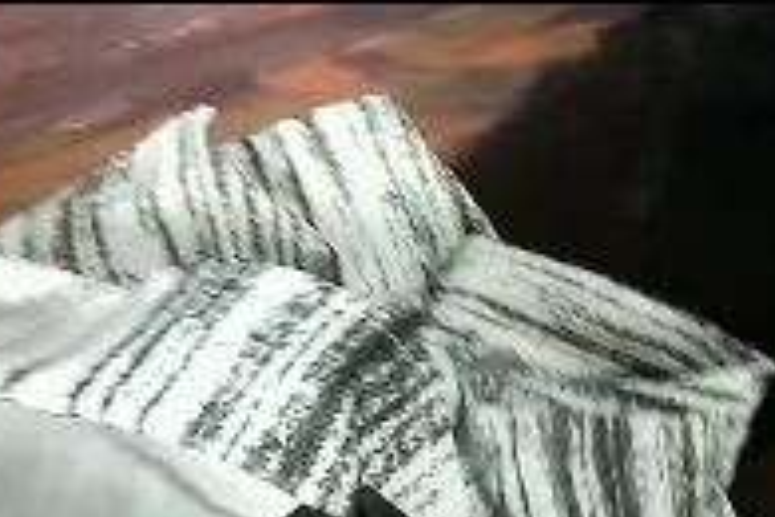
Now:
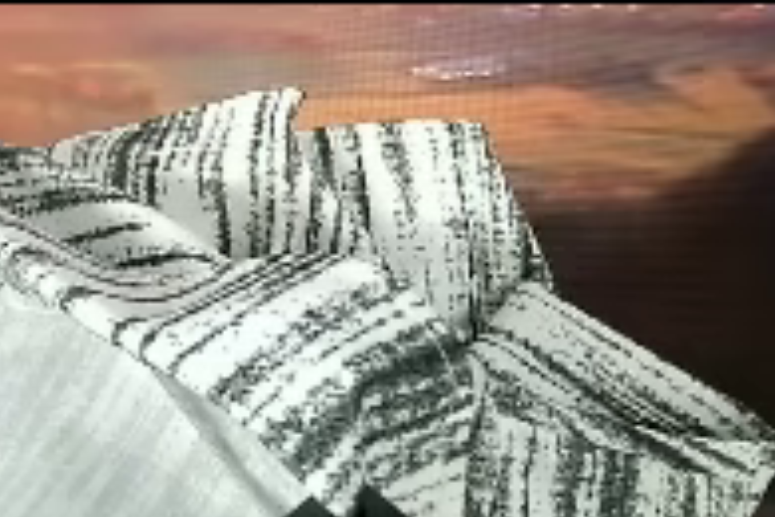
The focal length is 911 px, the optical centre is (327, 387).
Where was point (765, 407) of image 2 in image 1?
[737, 322]
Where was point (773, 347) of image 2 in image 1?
[729, 265]
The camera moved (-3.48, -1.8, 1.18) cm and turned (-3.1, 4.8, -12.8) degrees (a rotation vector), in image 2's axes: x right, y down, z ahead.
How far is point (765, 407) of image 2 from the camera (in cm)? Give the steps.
Same point in image 1: (737, 322)
Lens distortion: small
Without the rotation = (737, 322) rotated by (3.1, -4.8, 12.8) degrees = (659, 357)
Parallax in x = 659 - 765 = -106 px
Pixels from centre = 659 - 327 = 332 px
Depth = (focal length × move right - pixels from centre × move ahead) / parallax = (911 × (-3.48) - 332 × 1.18) / (-106) = (-3170.28 - 391.76) / (-106) = -3562.04 / (-106) = 33.6 cm
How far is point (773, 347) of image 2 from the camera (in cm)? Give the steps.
Same point in image 1: (729, 265)
Lens distortion: small
Without the rotation = (729, 265) rotated by (3.1, -4.8, 12.8) degrees = (665, 301)
Parallax in x = 665 - 773 = -108 px
Pixels from centre = 665 - 327 = 338 px
Depth = (focal length × move right - pixels from centre × move ahead) / parallax = (911 × (-3.48) - 338 × 1.18) / (-108) = (-3170.28 - 398.84) / (-108) = -3569.12 / (-108) = 33.0 cm
